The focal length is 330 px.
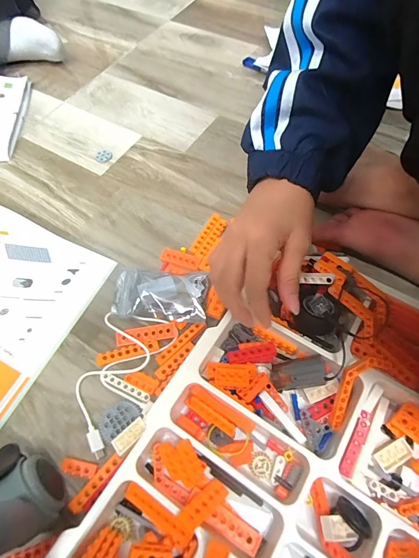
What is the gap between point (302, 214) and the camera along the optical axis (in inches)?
10.99

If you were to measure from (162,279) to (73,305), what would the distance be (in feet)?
0.351

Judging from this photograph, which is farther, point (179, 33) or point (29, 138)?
point (179, 33)

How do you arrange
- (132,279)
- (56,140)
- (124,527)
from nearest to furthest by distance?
(124,527), (132,279), (56,140)

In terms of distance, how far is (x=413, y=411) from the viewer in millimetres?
295

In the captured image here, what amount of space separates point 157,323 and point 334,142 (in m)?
0.243

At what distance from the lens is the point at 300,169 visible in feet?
0.911

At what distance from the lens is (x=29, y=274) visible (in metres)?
0.396

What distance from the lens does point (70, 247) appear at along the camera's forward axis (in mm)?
415

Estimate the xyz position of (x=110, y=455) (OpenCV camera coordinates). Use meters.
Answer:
(-0.091, 0.162, 0.304)

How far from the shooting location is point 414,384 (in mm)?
289

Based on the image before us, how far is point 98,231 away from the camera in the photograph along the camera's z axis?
1.416 feet

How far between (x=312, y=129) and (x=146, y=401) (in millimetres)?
290

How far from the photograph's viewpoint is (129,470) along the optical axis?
0.273 metres

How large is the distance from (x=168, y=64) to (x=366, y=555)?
0.722 metres

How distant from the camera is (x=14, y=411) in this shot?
0.329 m

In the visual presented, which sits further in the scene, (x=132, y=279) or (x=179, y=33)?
(x=179, y=33)

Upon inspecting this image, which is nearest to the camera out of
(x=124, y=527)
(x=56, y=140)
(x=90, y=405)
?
(x=124, y=527)

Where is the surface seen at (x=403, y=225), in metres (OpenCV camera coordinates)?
(0.206, -0.057, 0.353)

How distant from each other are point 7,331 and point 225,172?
336 millimetres

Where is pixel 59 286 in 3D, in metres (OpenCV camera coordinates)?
(-0.176, 0.009, 0.391)

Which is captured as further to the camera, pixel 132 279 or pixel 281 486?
pixel 132 279

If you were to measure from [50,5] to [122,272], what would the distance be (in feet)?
2.305
